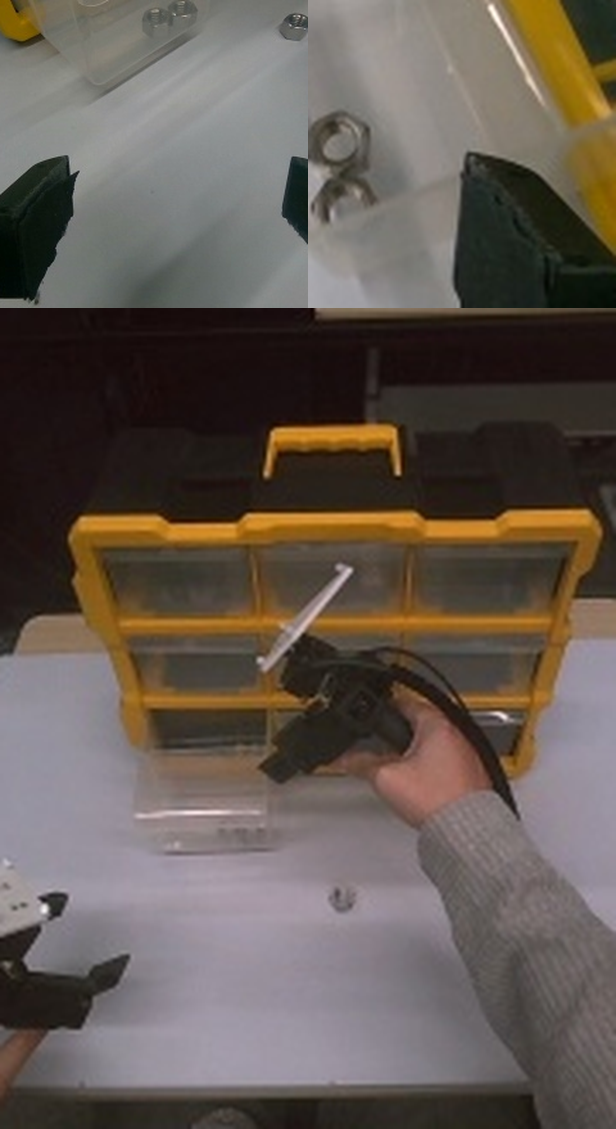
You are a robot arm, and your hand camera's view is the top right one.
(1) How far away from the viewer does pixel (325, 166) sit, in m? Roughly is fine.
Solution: 0.22 metres
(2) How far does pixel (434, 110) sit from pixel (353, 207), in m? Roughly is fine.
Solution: 0.06 metres
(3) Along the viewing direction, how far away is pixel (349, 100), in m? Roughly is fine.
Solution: 0.26 metres
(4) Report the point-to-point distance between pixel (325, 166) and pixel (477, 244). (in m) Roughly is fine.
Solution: 0.13 metres
